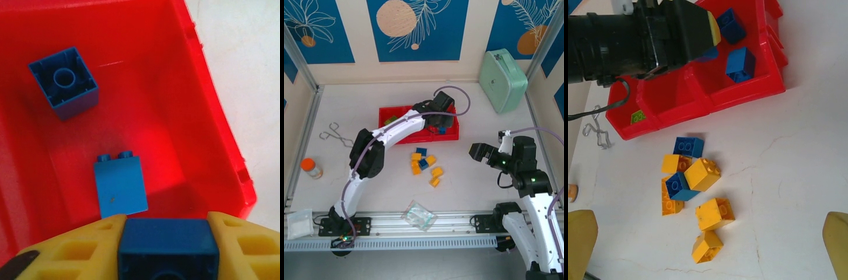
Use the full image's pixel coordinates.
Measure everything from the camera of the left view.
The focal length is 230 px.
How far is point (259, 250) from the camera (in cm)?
7.1
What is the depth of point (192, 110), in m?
0.154
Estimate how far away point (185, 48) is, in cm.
13.9
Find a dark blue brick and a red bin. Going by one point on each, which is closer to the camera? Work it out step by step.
Dark blue brick: pixel (167, 248), depth ≈ 6.9 cm
Red bin: pixel (222, 146), depth ≈ 13.4 cm
Compare the depths: 6.9 < 13.4
Answer: dark blue brick
